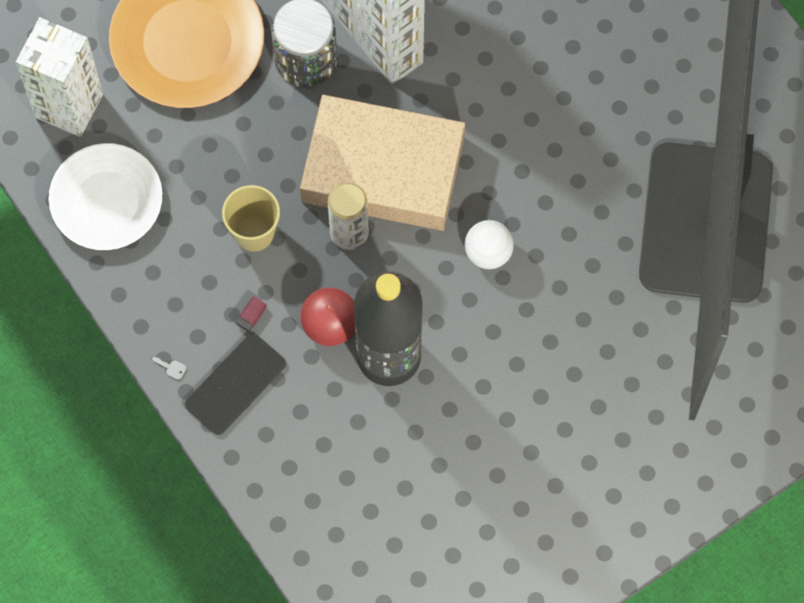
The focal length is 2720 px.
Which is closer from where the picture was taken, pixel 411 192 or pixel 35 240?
pixel 411 192

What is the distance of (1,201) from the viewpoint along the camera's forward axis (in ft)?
14.62

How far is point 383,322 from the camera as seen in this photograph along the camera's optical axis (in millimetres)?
3459

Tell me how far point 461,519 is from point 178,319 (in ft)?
1.57

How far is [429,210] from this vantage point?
12.189ft

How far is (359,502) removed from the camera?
11.972 ft

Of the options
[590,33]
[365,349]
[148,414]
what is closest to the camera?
[365,349]

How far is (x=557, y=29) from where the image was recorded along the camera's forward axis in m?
3.86

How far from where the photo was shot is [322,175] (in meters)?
3.73

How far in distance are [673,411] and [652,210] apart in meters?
0.29

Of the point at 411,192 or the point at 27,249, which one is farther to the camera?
the point at 27,249

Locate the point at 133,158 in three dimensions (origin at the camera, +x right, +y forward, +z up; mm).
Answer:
(-374, 3779, 199)

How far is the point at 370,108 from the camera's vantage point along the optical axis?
376.0 cm

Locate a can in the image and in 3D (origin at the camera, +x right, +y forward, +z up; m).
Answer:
(348,216), at (-0.072, 3.631, 0.114)

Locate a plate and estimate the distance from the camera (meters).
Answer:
(105,196), 3.777 meters

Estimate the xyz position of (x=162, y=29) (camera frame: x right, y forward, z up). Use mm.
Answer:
(-340, 3853, 386)

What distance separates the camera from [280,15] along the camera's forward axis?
12.237 ft

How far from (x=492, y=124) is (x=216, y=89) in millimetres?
391

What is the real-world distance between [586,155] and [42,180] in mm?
760
